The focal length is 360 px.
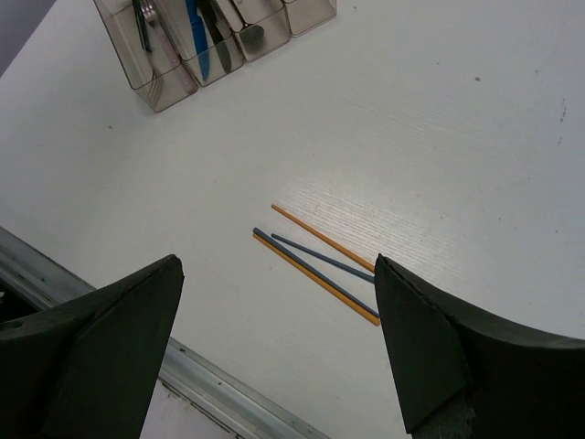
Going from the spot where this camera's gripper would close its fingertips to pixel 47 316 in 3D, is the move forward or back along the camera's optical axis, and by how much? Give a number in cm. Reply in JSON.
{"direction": "back", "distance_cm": 6.5}

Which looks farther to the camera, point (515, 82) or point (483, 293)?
point (515, 82)

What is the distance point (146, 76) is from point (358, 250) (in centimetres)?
42.2

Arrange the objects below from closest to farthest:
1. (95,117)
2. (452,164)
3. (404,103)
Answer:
(452,164), (404,103), (95,117)

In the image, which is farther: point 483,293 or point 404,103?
point 404,103

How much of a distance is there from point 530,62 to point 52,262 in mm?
707

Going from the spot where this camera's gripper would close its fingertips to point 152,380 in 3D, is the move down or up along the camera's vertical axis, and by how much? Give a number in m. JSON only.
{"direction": "down", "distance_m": 0.036}

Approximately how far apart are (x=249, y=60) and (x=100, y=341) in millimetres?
520

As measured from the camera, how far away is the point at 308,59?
51.8 cm

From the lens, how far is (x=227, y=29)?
0.55 meters

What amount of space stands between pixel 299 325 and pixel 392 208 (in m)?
0.18

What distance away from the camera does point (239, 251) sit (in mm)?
461

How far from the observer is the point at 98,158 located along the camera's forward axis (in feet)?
1.75

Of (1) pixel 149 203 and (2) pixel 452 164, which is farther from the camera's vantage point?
(1) pixel 149 203

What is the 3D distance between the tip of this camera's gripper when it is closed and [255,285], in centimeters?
30.6

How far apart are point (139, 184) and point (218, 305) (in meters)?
0.21

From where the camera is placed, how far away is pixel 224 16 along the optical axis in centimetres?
55.7

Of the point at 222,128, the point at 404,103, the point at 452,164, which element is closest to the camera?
the point at 452,164

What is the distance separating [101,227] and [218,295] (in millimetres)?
203

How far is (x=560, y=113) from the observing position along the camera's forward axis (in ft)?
1.45

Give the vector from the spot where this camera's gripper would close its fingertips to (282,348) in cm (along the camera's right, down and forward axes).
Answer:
(-0.5, 13.0, 27.4)

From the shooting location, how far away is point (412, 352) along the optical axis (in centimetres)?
10.4

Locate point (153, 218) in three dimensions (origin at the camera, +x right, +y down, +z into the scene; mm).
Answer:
(-193, -10, 493)

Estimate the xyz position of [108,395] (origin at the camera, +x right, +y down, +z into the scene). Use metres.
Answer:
(-0.048, 0.044, 0.091)

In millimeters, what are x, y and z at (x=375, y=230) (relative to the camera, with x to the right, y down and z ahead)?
(101, 7, 440)

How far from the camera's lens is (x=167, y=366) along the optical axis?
0.44 metres

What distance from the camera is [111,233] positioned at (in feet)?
1.63
